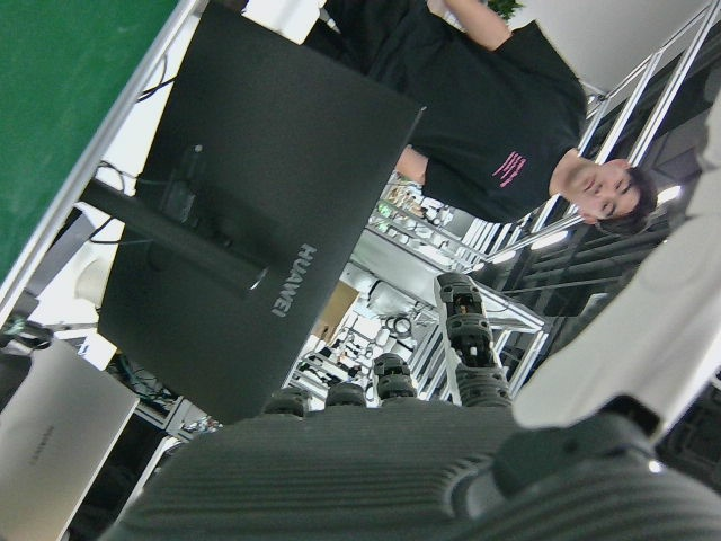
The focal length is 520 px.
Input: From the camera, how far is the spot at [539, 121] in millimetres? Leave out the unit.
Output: 1434
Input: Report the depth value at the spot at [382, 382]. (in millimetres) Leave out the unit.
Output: 226
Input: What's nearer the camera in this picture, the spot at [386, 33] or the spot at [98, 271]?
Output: spot at [98, 271]
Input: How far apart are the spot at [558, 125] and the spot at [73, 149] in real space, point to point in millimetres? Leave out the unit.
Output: 1404
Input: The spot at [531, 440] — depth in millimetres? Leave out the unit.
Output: 75
